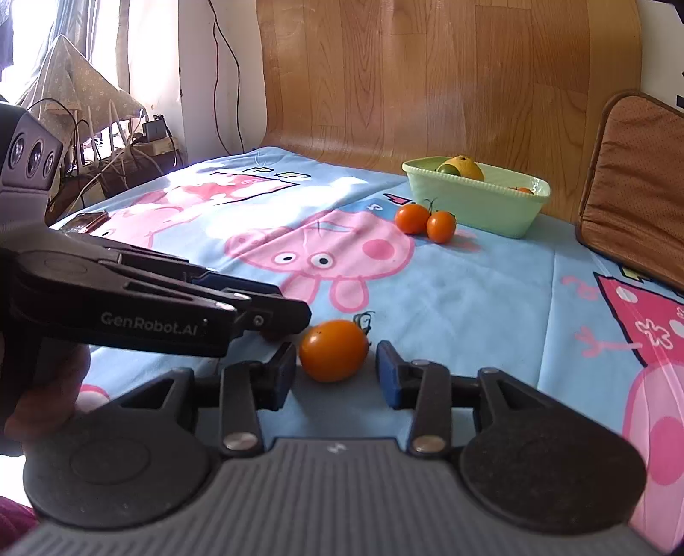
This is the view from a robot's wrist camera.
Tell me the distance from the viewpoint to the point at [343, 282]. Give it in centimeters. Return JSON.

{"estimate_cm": 22.9}

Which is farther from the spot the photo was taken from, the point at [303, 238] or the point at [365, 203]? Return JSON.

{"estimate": "point at [365, 203]"}

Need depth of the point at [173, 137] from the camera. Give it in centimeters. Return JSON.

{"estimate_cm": 70.4}

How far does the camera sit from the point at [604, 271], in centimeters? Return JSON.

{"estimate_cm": 24.0}

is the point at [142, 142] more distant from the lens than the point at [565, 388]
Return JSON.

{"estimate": true}

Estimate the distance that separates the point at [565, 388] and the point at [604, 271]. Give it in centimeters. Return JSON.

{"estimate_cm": 19.6}

